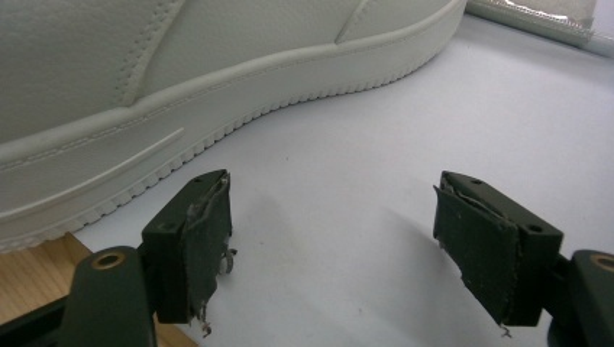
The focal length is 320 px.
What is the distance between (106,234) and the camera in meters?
0.105

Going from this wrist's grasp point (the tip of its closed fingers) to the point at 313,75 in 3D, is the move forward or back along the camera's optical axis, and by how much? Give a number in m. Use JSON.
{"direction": "forward", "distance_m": 0.023}

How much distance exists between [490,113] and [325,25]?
0.315ft

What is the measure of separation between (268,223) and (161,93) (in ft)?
0.179

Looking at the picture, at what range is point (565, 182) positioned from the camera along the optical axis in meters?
0.130

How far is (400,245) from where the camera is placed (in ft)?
0.355

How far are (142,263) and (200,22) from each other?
0.067m

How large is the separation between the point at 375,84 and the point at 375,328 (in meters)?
0.115

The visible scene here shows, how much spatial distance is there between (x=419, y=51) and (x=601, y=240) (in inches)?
4.45

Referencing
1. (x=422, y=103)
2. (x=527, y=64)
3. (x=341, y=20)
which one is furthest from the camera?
(x=527, y=64)

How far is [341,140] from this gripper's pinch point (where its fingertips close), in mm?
34

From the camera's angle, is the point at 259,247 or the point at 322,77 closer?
the point at 259,247

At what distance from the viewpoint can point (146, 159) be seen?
10.7 cm

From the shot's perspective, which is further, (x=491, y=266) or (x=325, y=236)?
(x=325, y=236)

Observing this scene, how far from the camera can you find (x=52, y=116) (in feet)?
0.259

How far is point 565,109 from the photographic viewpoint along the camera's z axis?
16.2 centimetres

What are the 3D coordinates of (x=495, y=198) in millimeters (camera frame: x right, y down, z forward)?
(46, 6, 75)

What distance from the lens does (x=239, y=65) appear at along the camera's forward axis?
110 millimetres

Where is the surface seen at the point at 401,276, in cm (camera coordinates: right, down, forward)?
(3.1, 3.3, 10.1)

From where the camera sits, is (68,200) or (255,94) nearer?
(68,200)

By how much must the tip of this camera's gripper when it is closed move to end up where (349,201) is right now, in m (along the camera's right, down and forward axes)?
(0.008, 0.002, 0.006)

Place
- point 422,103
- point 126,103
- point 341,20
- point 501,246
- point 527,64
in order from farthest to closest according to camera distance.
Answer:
point 527,64 > point 422,103 > point 341,20 > point 126,103 > point 501,246

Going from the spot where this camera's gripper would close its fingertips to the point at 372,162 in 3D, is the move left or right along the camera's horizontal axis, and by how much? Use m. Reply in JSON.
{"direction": "right", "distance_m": 0.019}

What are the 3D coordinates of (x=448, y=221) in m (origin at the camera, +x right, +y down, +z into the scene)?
(0.039, 0.013, 0.086)

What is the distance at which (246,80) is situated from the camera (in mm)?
115

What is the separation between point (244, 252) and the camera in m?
0.103

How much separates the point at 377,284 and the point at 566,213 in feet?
0.275
